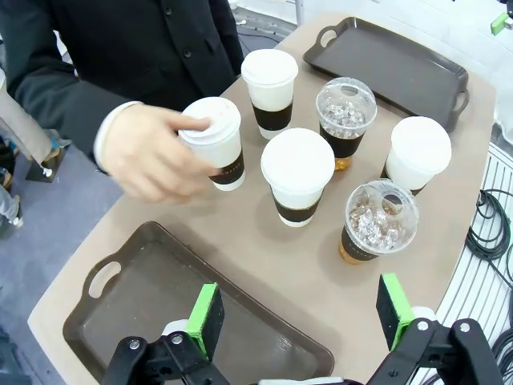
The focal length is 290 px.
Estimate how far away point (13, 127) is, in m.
1.39
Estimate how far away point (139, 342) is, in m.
0.10
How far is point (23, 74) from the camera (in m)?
0.35
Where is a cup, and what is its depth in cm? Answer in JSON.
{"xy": [298, 160], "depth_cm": 34.1}
